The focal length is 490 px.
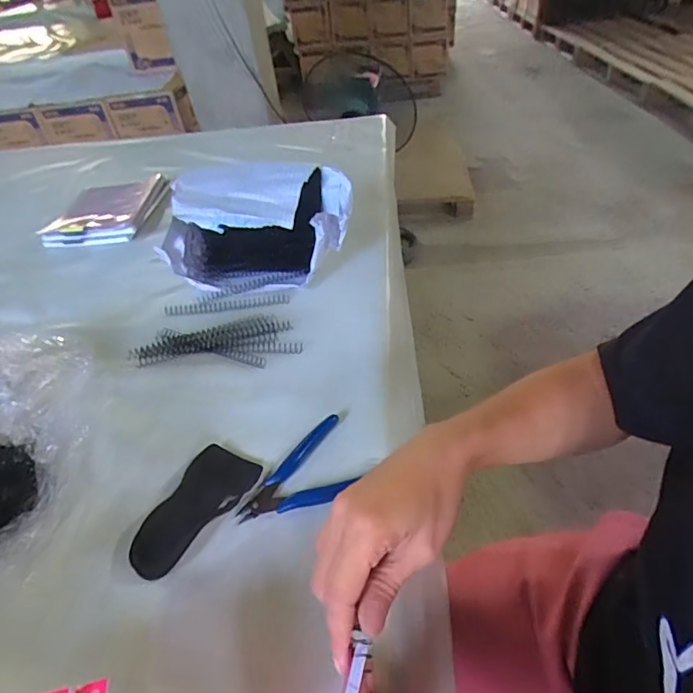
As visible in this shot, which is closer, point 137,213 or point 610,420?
point 610,420

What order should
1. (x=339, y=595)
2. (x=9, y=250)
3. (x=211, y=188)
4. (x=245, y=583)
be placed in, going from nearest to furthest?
(x=339, y=595) < (x=245, y=583) < (x=211, y=188) < (x=9, y=250)

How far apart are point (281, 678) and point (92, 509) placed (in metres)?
0.21

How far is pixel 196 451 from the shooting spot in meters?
0.46

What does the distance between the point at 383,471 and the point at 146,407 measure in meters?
0.30

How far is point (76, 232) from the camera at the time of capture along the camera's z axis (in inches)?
30.15

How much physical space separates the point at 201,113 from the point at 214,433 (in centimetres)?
146.5

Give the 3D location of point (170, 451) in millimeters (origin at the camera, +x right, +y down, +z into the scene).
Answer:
(-170, 101, 469)

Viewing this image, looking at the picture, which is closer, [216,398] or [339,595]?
[339,595]

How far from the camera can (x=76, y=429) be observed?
448 mm

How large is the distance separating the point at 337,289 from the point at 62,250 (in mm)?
479

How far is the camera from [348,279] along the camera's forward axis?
617 mm

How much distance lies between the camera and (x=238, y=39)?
1.42 metres

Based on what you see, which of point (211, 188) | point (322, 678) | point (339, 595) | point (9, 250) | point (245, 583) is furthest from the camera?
point (9, 250)

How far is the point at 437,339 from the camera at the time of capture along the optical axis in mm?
1662

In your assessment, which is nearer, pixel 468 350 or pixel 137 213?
pixel 137 213

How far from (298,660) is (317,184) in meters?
0.50

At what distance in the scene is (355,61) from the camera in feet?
4.77

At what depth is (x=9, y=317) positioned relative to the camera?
671mm

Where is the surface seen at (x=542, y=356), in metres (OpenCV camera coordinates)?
(0.668, 0.033, 1.657)

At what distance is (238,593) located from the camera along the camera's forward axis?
361 mm

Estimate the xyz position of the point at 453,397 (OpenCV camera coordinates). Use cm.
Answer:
(32.4, 15.3, 147.8)

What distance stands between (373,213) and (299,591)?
1.990 ft
